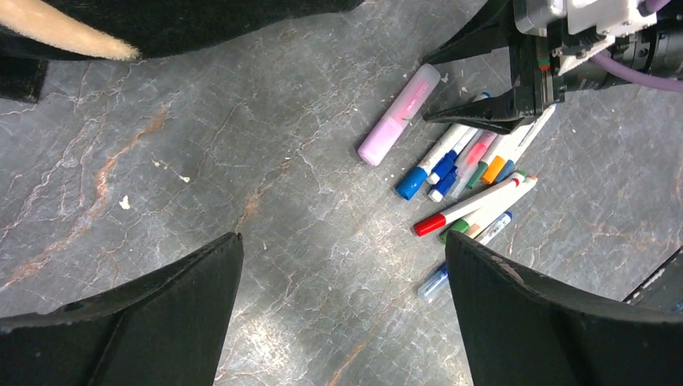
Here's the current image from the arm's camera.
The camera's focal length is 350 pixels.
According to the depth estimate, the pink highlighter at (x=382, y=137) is 0.32 metres from the camera.
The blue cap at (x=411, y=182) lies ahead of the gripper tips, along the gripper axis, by 0.14 metres.
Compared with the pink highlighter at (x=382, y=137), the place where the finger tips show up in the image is lower.
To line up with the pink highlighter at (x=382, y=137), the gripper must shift right.
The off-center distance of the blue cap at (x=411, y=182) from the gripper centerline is 0.06 metres to the right.
